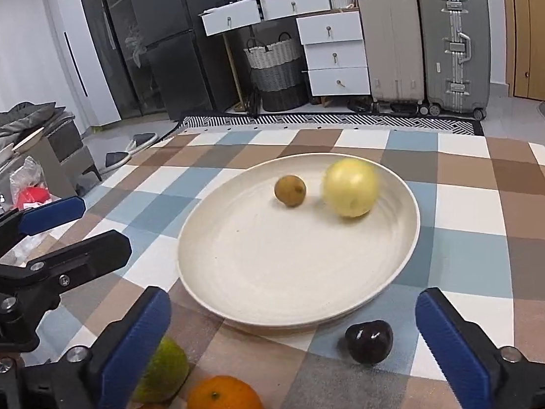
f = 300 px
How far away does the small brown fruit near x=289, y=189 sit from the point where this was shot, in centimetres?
28 cm
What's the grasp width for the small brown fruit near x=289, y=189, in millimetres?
30 mm
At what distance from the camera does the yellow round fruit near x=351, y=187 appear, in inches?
9 in
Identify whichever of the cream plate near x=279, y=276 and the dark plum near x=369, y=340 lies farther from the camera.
The cream plate
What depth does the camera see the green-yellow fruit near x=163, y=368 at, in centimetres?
14 cm
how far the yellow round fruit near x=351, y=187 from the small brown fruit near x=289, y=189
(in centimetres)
6 cm
